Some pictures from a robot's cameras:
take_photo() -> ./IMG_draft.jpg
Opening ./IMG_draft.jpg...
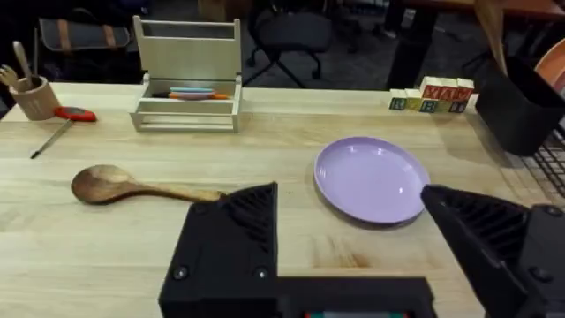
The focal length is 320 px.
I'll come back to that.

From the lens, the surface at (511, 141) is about 0.511 m away.
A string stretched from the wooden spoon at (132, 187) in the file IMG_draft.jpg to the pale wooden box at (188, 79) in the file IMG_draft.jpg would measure 0.253 m.
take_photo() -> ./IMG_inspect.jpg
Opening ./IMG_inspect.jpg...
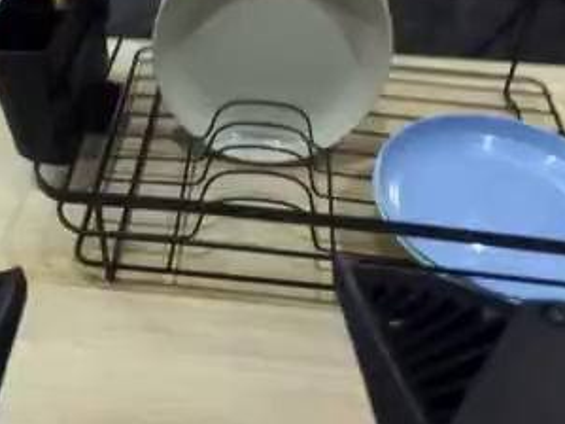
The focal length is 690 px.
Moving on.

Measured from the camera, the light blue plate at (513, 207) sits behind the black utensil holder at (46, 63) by 0.100 m.
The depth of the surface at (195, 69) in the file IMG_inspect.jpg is 0.535 m.
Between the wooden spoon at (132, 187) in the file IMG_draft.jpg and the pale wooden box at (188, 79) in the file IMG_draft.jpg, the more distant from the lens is the pale wooden box.
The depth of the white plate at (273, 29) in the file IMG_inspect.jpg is 0.527 m.
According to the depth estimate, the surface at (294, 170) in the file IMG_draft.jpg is 0.528 m from the camera.
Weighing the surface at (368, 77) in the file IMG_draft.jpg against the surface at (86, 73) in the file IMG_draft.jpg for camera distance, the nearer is the surface at (86, 73) in the file IMG_draft.jpg.
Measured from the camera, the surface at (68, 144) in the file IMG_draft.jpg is 0.555 m away.
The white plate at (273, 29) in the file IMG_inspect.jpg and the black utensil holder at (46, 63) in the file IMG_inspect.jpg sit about 0.181 m from each other.
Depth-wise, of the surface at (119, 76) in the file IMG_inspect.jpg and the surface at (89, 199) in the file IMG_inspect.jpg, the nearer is the surface at (89, 199) in the file IMG_inspect.jpg.
